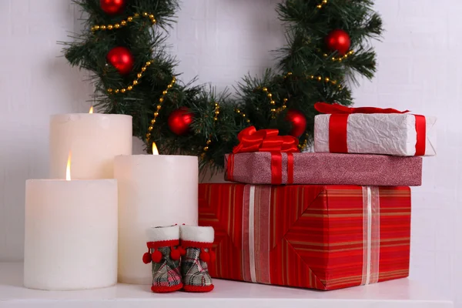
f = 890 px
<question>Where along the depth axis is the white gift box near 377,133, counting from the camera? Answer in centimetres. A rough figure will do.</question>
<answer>About 101 cm.</answer>
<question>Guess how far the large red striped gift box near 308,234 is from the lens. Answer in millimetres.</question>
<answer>About 971 mm.</answer>
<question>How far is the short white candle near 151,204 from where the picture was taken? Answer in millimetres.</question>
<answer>About 996 mm.</answer>
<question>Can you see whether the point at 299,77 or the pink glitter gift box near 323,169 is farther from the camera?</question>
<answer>The point at 299,77.</answer>
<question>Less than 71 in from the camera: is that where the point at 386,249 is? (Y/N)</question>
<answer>Y.</answer>
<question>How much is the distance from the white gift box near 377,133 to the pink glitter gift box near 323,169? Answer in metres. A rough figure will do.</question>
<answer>About 0.08 m.</answer>
